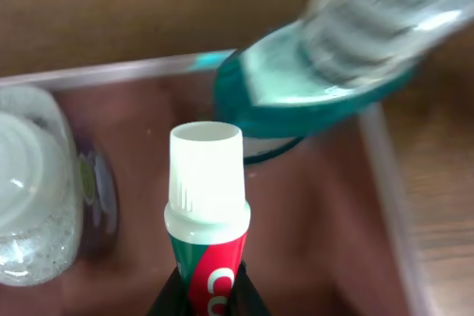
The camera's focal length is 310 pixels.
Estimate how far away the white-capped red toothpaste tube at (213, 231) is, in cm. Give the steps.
Physical size ≈ 1.8 cm
Endpoints: (168, 231), (246, 231)
Size in pixels = 246 − 168 = 78 px
Distance from the camera = focal length × physical size / size in pixels = 310 × 1.8 / 78 = 7.2 cm
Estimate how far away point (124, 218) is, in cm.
21.8
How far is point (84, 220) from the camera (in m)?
0.13
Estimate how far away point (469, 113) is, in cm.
26.2
